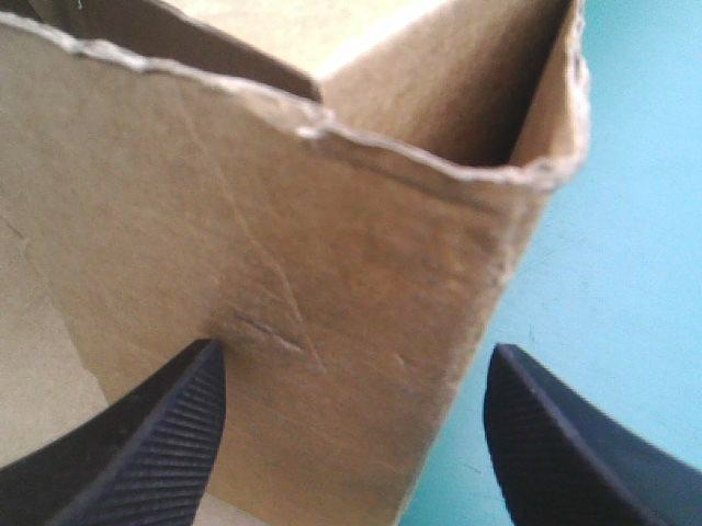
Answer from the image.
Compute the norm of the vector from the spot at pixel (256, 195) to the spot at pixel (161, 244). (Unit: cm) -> 3 cm.
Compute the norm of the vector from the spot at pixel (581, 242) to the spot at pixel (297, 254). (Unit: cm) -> 21 cm.
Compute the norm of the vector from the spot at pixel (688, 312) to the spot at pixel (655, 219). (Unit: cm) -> 5 cm.
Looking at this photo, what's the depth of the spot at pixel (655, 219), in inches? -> 11 in.
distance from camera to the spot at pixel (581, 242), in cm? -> 27 cm.
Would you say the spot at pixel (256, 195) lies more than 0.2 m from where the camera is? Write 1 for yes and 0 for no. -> 0
